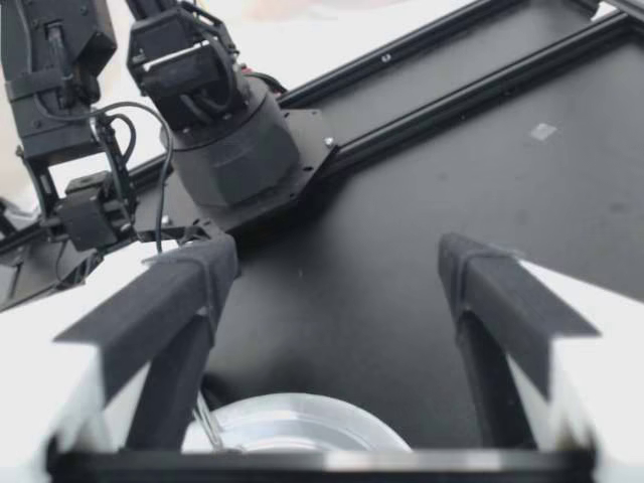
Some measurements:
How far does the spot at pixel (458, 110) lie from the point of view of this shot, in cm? About 61.7 centimetres.
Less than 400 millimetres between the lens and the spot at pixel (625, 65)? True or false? False.
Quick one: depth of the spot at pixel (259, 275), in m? About 0.551 metres.
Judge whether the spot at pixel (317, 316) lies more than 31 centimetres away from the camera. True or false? True.
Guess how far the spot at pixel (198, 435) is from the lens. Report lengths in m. About 0.437 metres.
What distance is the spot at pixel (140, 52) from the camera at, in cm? About 52.5 centimetres.
